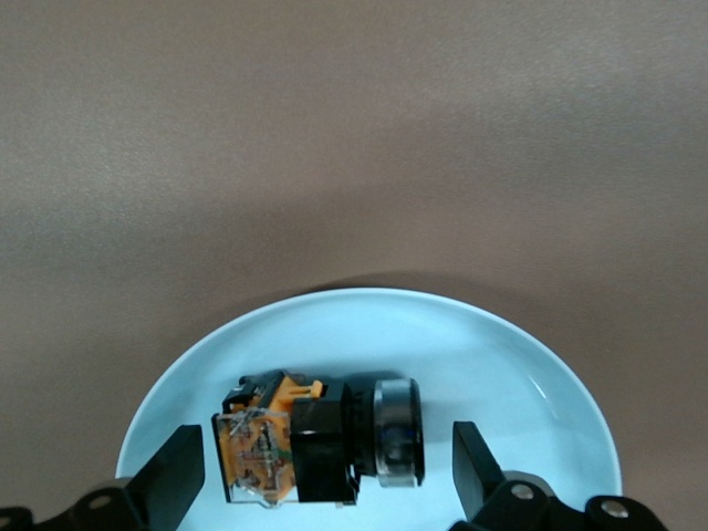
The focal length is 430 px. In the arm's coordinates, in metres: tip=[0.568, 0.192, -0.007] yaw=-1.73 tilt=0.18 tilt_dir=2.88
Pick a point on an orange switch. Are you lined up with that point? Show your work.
Orange switch: at (322, 447)
Where the gripper would land: (330, 432)
Offset right in the picture ≈ 0.000 m
Offset up in the picture ≈ 0.015 m, ignoring height (the point only appears below the landing spot because of the viewpoint)
Picture right, in the arm's axes = (cos(yaw), sin(yaw)) = (cos(-1.73), sin(-1.73)) = (-0.159, -0.987)
Picture up, in the arm's axes = (-sin(yaw), cos(yaw)) = (0.987, -0.159)
Move = offset right × picture right + offset up × picture up = 0.000 × (-0.159, -0.987) + 0.015 × (0.987, -0.159) = (0.015, -0.002) m
Goal = tip + move = (0.568, 0.192) + (0.015, -0.002) = (0.583, 0.190) m
Distance to move = √(0.015² + (-0.002)²) = 0.015 m
Lined up (within 0.02 m)? 0.015 < 0.02, so yes
